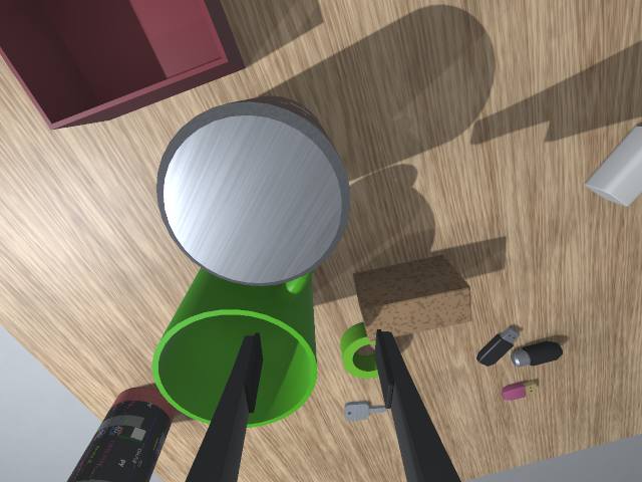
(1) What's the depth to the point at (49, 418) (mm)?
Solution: Close to 1311 millimeters.
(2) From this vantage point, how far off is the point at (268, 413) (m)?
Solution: About 0.191 meters.
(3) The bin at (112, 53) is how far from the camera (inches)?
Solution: 7.4 inches from the camera.
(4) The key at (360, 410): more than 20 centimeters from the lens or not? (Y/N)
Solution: Y
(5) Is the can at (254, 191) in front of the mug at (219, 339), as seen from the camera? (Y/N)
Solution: Y
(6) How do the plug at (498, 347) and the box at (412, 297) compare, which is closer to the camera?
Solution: The nearer one is the box.
